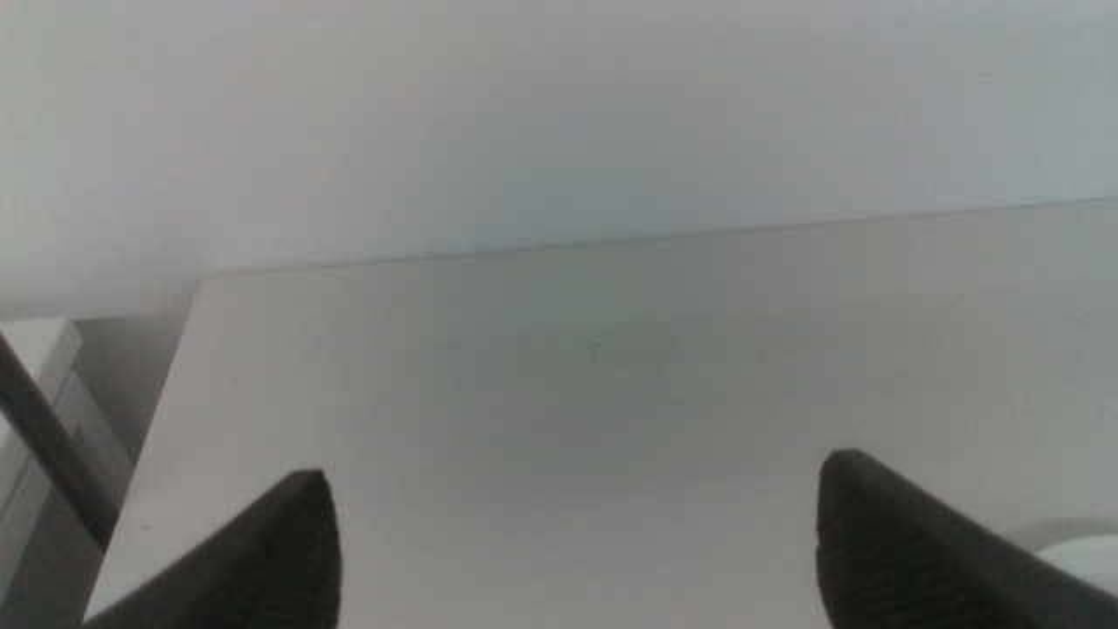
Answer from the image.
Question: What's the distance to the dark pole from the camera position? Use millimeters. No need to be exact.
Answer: about 406 millimetres

